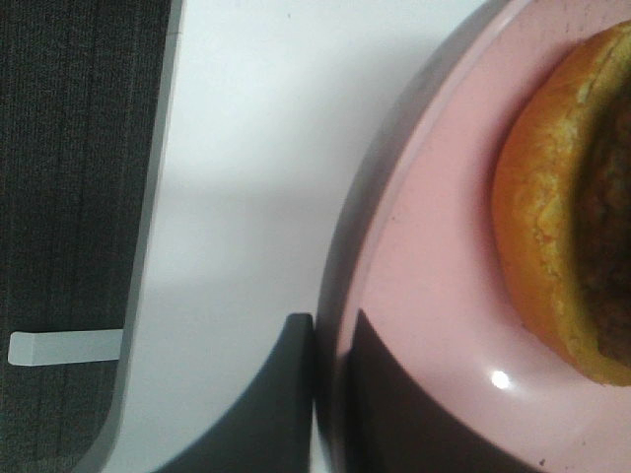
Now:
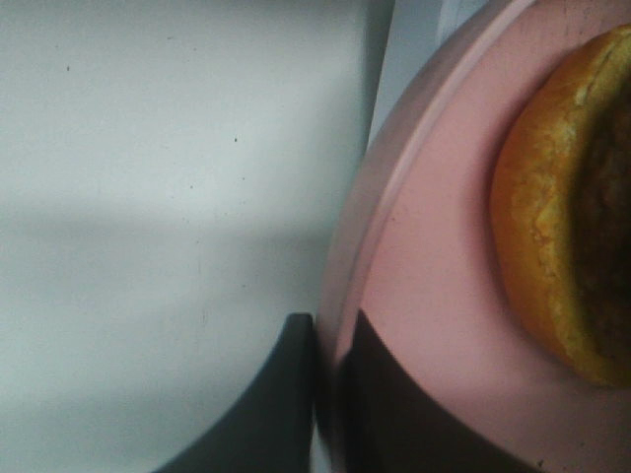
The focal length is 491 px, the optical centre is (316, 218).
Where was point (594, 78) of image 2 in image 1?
moved
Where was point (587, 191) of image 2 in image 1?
moved
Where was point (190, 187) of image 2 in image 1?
out of view
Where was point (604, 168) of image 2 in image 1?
moved
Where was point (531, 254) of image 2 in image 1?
moved
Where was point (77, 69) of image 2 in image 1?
out of view
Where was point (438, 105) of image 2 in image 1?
moved
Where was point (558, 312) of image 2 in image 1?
moved
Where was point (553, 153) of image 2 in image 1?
moved
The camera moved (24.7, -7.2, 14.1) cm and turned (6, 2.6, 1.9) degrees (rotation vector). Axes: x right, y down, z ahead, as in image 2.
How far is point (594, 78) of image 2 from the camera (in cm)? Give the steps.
Same point in image 1: it moved, so can't triangulate
Depth by eye ~ 11.5 cm
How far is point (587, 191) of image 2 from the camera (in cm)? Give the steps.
Same point in image 1: it moved, so can't triangulate
Depth by eye ~ 11.7 cm
